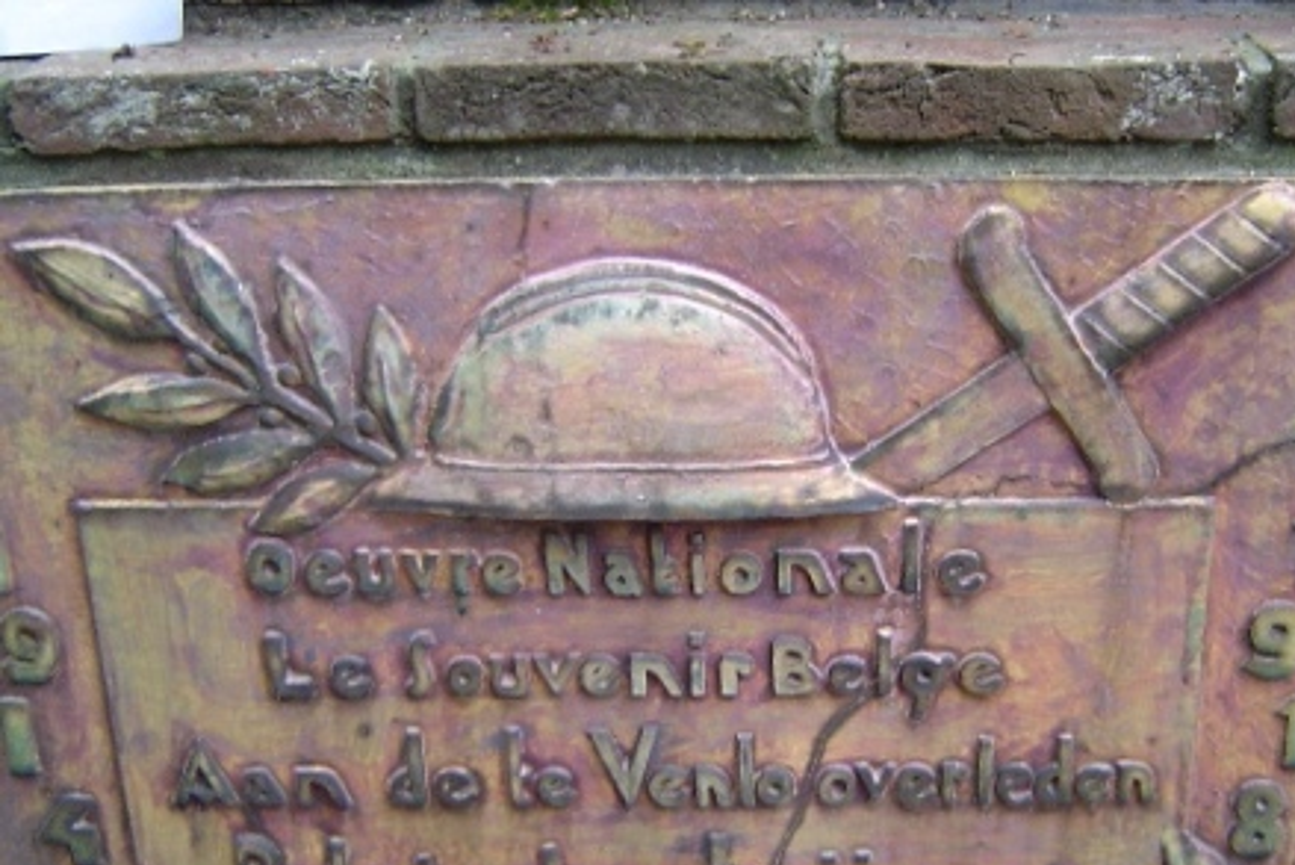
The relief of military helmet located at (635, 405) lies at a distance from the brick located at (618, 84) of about 16 cm.
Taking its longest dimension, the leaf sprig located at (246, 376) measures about 23 cm.
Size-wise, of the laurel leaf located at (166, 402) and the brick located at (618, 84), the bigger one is the brick.
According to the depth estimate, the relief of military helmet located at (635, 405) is 110 cm from the camera.
